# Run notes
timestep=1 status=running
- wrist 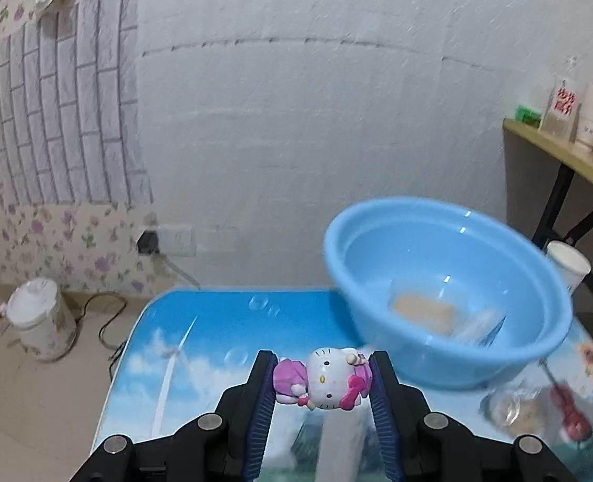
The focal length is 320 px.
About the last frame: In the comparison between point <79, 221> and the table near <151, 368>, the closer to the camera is the table near <151, 368>.
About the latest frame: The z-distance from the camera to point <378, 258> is 0.38 metres.
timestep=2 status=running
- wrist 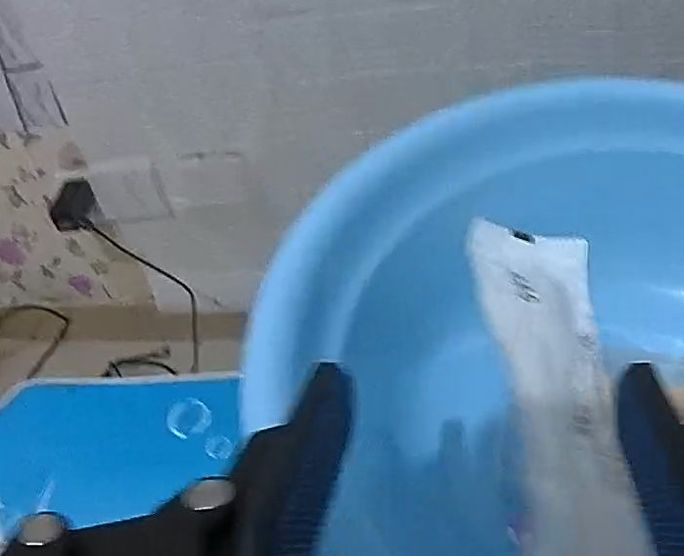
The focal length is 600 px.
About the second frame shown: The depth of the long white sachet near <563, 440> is 0.18 metres.
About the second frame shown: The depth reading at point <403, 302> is 0.22 metres.
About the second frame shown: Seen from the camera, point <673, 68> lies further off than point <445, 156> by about 0.36 metres.
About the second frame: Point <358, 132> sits 0.71 metres from the camera.
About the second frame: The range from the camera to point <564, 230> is 0.25 metres.
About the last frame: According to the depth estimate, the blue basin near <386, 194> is 0.21 metres from the camera.
